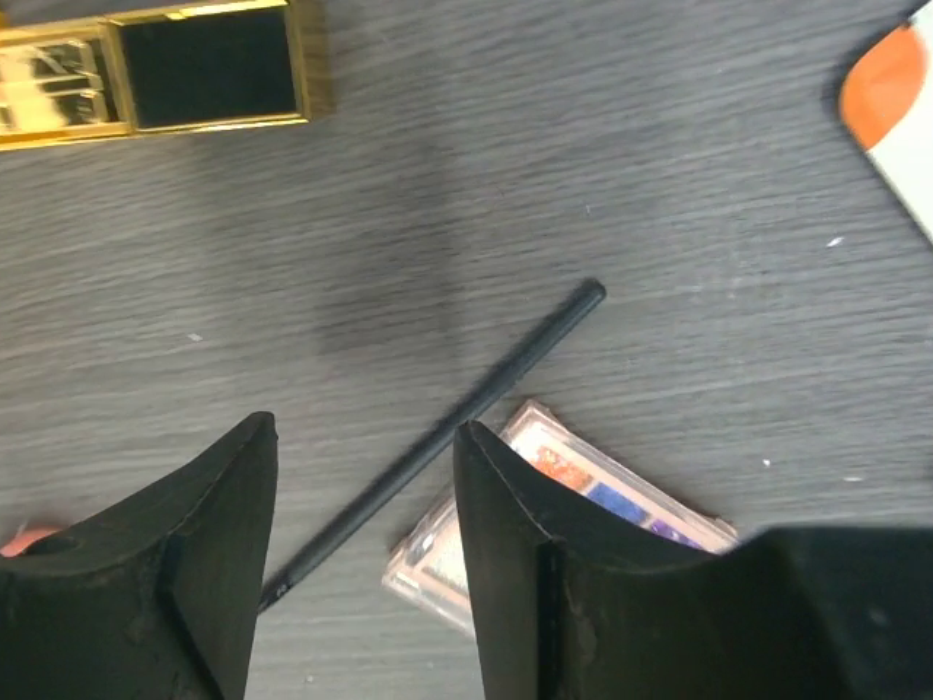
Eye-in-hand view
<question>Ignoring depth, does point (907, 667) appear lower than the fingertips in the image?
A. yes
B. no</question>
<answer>A</answer>
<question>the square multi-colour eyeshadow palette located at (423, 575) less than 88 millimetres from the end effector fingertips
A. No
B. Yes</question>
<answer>B</answer>
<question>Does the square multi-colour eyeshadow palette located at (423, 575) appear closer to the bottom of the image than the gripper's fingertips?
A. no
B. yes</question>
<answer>B</answer>
